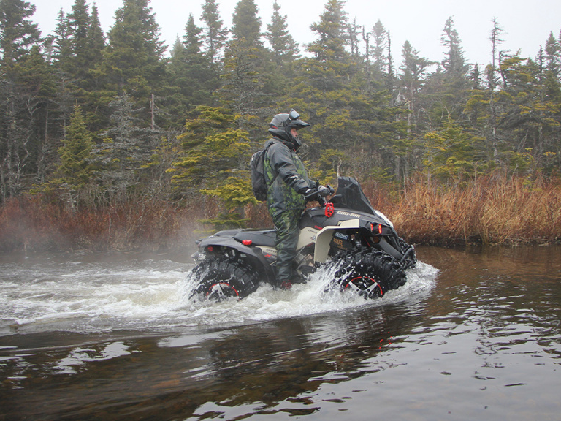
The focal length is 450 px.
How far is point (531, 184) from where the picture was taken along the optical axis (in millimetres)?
11691

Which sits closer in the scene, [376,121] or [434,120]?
[376,121]

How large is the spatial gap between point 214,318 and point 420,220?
694 centimetres

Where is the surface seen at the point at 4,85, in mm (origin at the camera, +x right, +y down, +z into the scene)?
(-18304, -8250, 30242)

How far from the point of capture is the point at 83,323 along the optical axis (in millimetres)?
4493

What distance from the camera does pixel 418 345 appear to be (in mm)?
3364

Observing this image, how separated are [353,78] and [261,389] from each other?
109 ft

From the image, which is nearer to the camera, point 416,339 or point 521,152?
point 416,339

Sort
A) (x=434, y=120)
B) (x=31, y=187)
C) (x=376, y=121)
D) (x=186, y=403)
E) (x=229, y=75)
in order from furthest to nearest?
(x=434, y=120) > (x=376, y=121) > (x=31, y=187) > (x=229, y=75) > (x=186, y=403)

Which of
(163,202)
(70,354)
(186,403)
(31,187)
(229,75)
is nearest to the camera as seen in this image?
(186,403)

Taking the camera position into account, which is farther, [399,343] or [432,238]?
[432,238]

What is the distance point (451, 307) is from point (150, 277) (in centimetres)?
473

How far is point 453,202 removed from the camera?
1016cm

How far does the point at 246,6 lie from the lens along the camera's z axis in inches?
1683

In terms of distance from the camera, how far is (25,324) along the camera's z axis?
4.45 metres

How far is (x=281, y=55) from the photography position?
4700 cm

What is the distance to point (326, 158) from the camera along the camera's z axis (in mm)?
25758

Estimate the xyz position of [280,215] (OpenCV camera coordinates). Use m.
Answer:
(0.01, 0.06, 5.21)

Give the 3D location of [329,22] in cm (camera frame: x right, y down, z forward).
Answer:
(316, -1221, 2930)

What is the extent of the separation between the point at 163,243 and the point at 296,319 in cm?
952

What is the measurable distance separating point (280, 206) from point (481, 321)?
242 centimetres

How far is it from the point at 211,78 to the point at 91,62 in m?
8.92

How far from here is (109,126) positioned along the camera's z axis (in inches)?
1135
